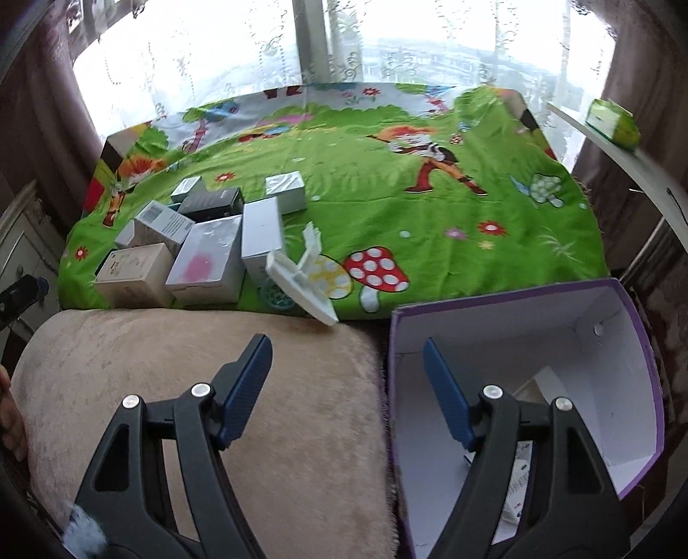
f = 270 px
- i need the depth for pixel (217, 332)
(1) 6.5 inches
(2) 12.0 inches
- (1)
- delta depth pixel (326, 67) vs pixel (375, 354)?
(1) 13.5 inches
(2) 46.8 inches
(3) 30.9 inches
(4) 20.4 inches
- (1)
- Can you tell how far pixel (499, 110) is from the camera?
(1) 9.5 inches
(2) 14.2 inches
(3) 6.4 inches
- (2)
